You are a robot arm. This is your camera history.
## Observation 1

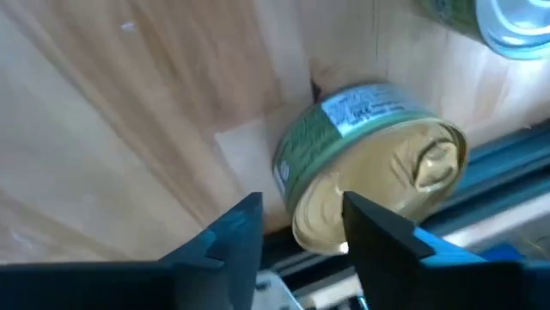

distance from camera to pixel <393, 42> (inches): 4.6
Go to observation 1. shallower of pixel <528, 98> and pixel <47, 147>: pixel <47, 147>
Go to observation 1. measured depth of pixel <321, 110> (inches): 4.7
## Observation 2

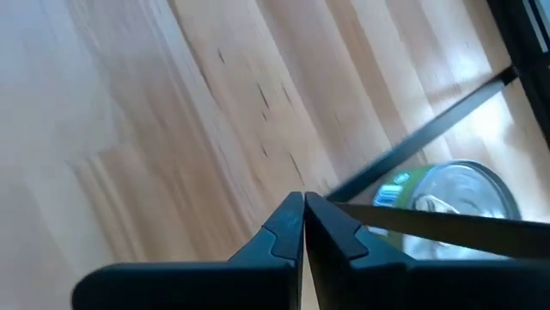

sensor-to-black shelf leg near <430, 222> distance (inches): 3.6
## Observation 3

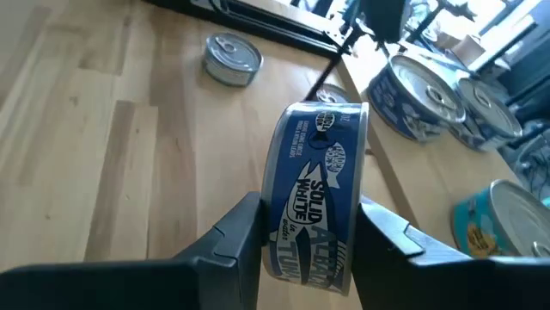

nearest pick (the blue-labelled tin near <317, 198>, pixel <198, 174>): blue-labelled tin near <317, 198>
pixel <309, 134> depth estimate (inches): 3.9
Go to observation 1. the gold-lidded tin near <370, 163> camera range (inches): 4.7
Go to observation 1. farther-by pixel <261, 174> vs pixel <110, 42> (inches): 2.3
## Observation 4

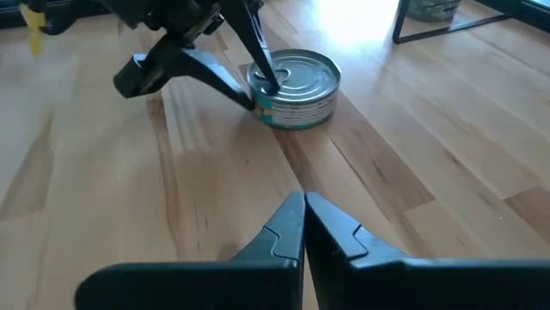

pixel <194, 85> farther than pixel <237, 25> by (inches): 3.5
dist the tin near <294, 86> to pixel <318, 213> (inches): 7.0
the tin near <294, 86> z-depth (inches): 9.6
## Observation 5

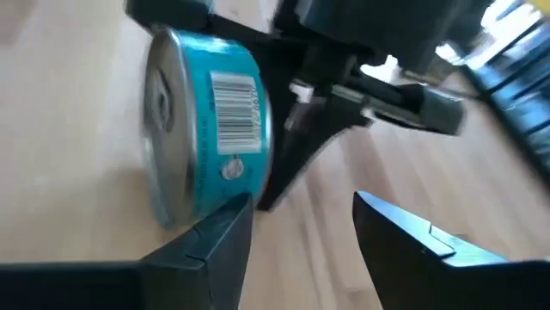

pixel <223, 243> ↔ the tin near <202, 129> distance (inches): 1.7
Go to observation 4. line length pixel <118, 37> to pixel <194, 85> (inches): 6.7
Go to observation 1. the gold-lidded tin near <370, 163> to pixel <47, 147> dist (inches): 4.9
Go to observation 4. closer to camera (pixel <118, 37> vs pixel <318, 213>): pixel <318, 213>
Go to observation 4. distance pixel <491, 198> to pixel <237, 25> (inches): 9.0
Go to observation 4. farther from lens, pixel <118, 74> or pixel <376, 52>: pixel <376, 52>
